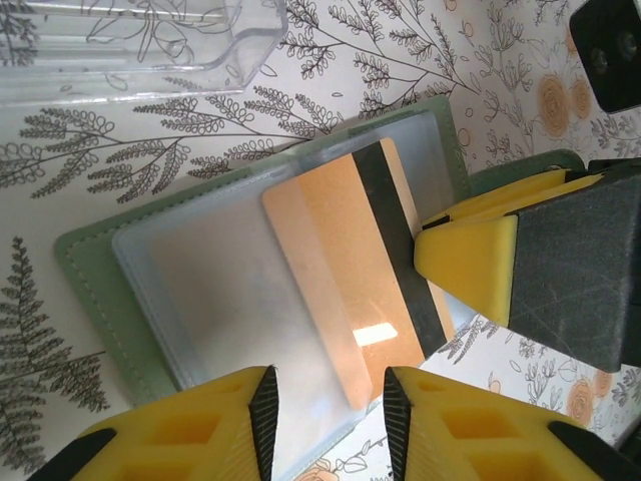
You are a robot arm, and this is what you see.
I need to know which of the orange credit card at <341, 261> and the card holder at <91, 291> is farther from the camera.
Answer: the orange credit card
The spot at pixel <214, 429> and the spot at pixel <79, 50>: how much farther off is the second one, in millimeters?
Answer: 35 millimeters
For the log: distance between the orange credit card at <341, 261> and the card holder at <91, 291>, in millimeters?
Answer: 74 millimeters
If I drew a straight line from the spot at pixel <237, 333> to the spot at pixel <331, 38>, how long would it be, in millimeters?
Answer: 112 millimeters
